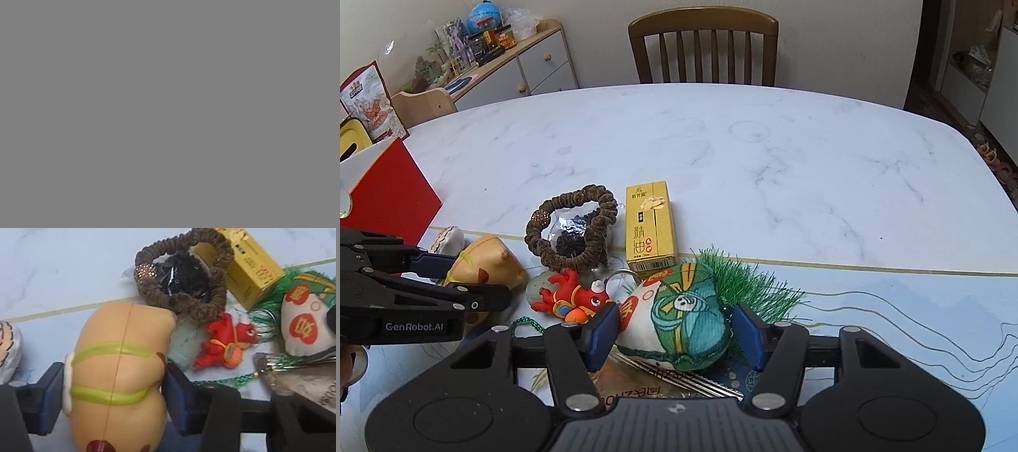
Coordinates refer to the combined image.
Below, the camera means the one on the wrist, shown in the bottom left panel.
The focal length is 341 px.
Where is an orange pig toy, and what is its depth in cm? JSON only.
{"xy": [120, 376], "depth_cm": 12.9}
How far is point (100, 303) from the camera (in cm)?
24.4
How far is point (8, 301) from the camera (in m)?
0.240
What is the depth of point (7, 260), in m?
0.261
